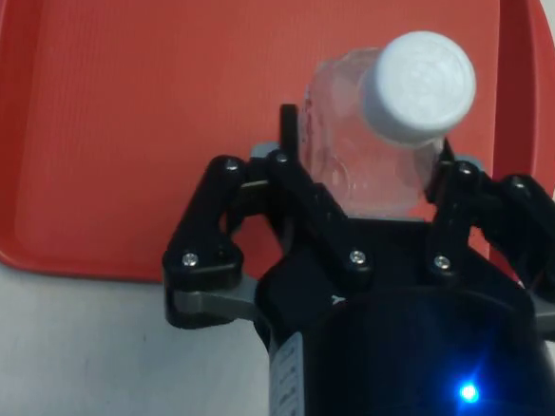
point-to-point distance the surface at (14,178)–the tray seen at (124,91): 8.6 centimeters
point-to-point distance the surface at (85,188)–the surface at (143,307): 8.3 centimeters
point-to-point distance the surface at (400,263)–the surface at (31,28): 31.7 centimeters
